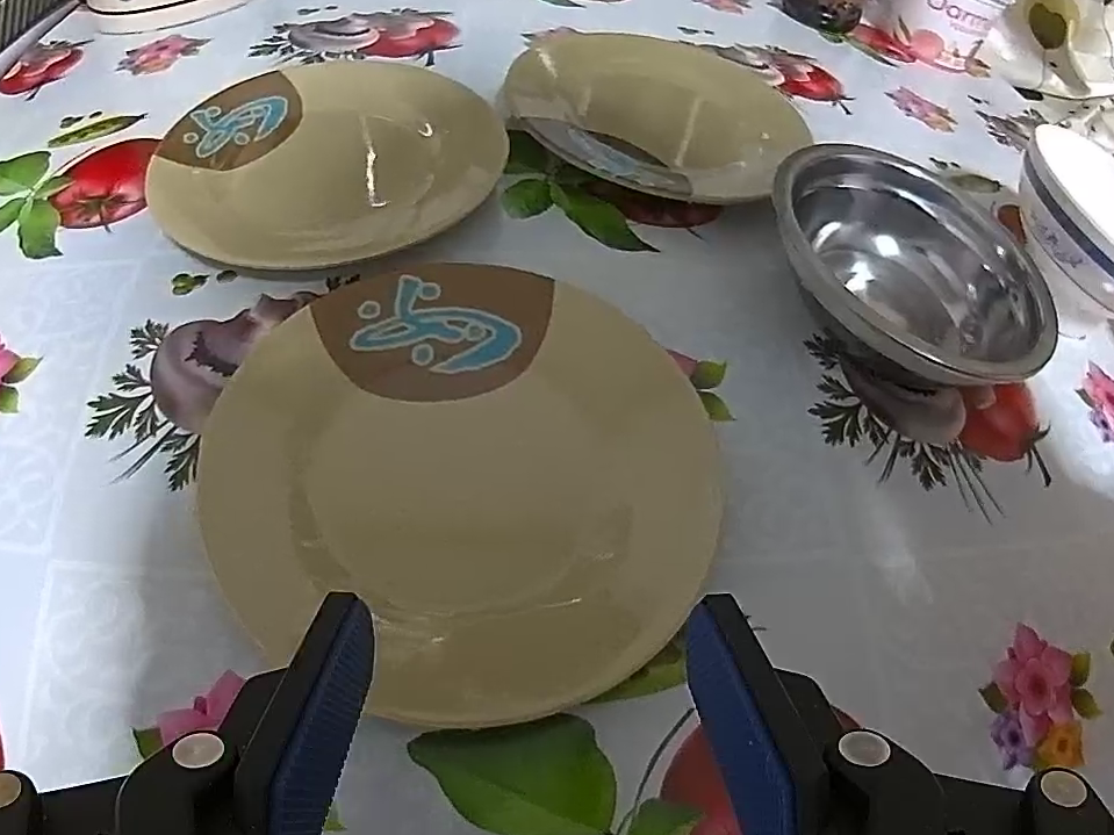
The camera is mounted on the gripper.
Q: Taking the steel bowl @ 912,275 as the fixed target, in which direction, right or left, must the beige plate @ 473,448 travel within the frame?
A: Right
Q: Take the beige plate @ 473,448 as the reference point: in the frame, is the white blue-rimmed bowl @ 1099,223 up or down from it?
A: Up
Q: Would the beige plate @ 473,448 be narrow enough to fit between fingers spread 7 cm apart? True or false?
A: False
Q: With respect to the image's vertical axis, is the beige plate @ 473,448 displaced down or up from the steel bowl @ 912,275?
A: Down
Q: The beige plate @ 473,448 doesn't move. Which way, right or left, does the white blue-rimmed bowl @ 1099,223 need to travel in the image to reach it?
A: Left
